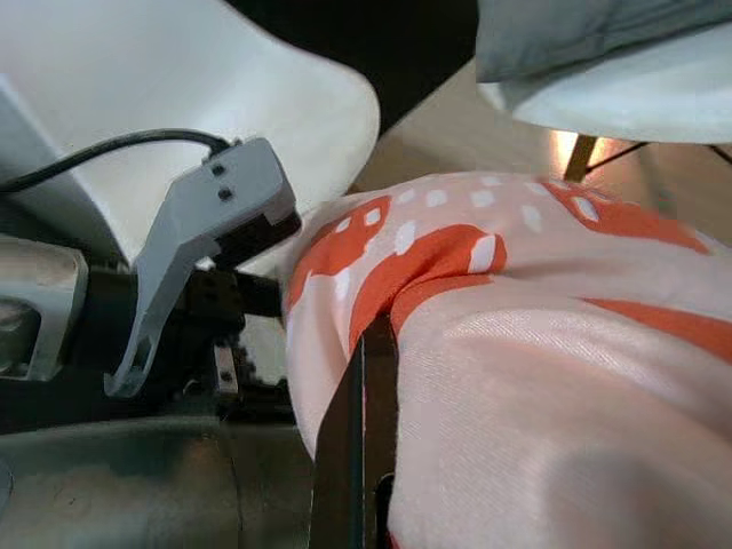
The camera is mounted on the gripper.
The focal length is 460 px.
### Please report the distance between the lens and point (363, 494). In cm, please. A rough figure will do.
The camera is 6 centimetres from point (363, 494).

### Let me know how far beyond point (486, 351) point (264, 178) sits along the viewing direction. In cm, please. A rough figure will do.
10 centimetres, approximately.

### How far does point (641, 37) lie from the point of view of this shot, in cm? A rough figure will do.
Looks like 41 centimetres.

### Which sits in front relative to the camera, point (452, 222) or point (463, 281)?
It's point (463, 281).

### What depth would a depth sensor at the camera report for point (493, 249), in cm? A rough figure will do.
It's about 11 centimetres away.

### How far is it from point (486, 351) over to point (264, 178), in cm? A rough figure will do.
Close to 12 centimetres.

